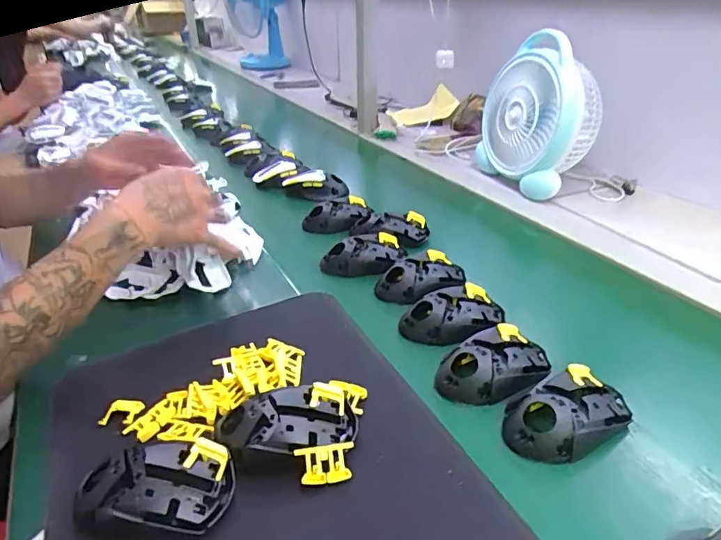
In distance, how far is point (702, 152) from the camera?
5.527 ft

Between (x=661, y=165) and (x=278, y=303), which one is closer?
(x=278, y=303)

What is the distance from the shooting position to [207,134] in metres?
1.23

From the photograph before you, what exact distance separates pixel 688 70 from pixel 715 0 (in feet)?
0.64

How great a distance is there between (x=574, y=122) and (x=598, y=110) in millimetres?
56

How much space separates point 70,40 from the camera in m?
2.02

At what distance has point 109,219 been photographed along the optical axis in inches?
19.27

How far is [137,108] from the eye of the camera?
122.8 cm

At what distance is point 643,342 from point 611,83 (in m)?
1.09

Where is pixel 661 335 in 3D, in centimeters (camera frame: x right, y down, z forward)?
(43.8, 9.6, 72.3)

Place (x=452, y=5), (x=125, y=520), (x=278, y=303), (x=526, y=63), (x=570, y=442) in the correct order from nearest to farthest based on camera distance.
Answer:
(x=125, y=520)
(x=570, y=442)
(x=278, y=303)
(x=526, y=63)
(x=452, y=5)

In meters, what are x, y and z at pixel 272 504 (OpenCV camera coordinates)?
(-0.064, 0.172, 0.364)

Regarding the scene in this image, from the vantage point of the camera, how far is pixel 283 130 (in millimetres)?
1934

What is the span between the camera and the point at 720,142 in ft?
5.46

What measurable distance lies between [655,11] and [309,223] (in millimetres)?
1338

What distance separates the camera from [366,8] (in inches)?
43.89

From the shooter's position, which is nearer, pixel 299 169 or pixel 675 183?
pixel 299 169

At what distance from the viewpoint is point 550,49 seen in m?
0.83

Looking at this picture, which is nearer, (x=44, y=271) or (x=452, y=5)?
(x=44, y=271)

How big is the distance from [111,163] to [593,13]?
1374mm

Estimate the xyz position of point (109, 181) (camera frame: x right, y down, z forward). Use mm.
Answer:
(-322, -114, 638)

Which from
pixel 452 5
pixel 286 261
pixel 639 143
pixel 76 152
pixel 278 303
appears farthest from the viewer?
pixel 639 143

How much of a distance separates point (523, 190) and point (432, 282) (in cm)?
38.8
